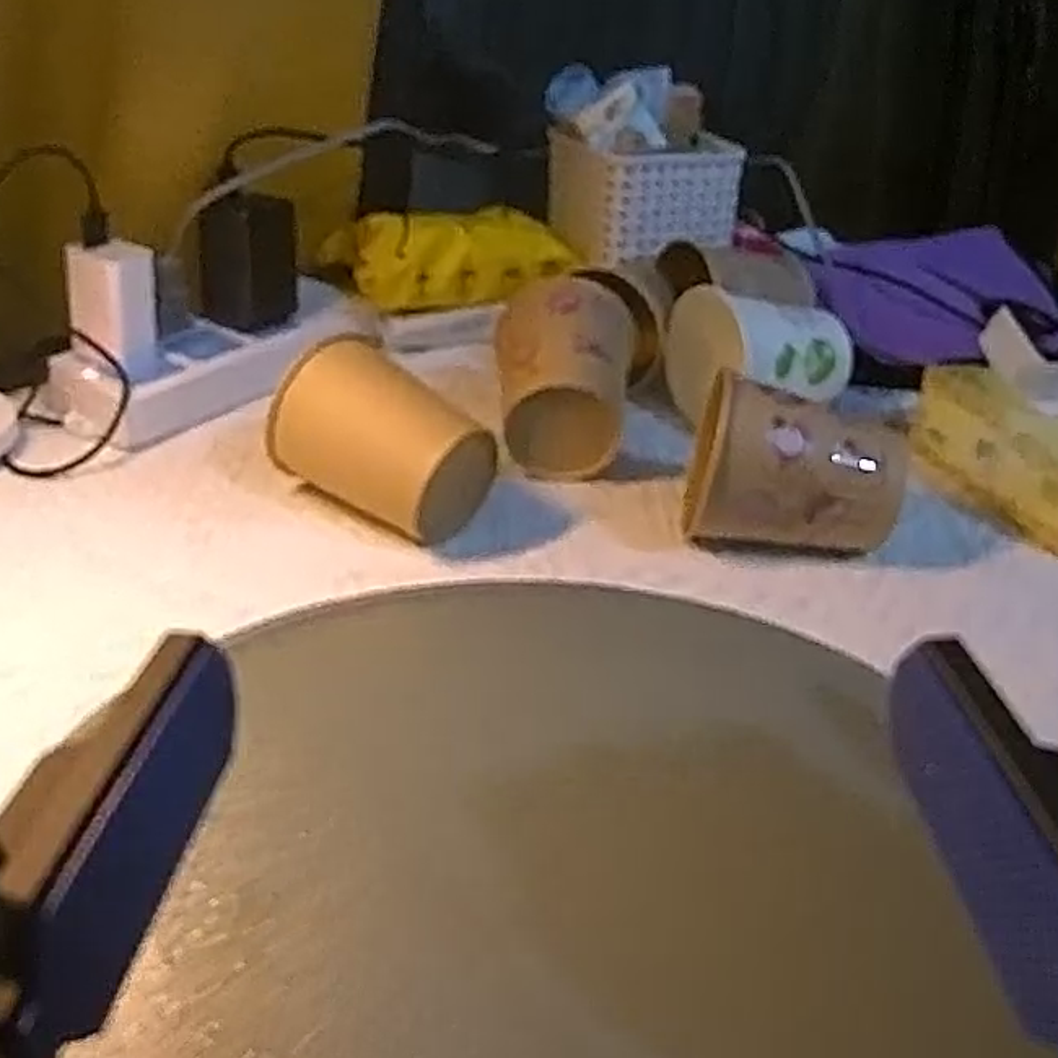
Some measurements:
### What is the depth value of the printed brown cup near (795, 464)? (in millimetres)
383mm

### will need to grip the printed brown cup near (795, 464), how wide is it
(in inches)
2.4in

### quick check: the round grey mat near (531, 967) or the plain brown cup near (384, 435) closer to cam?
the round grey mat

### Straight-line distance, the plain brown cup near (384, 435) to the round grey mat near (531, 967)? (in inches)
8.5in

